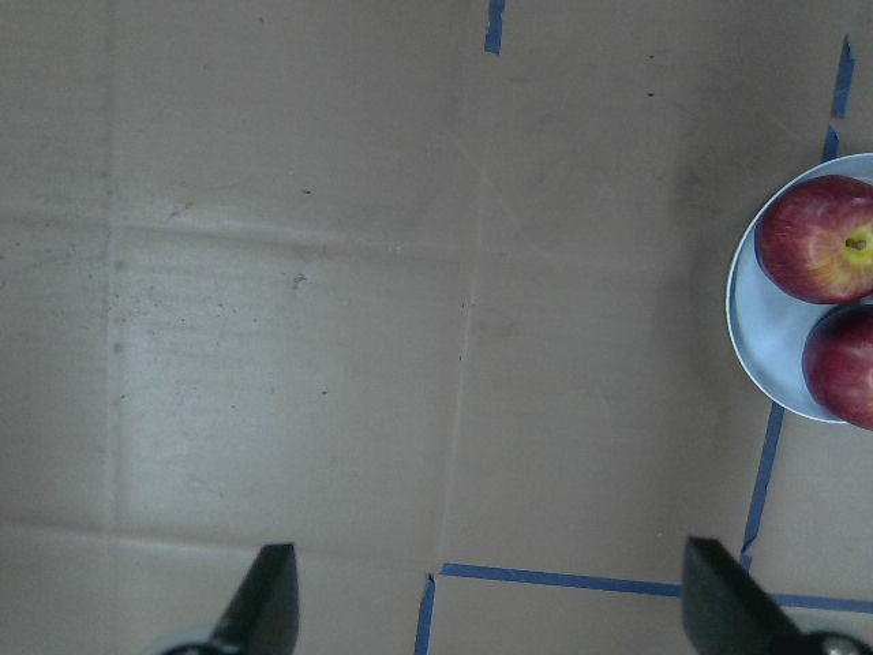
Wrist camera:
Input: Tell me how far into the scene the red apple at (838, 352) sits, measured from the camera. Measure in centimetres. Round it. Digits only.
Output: 40
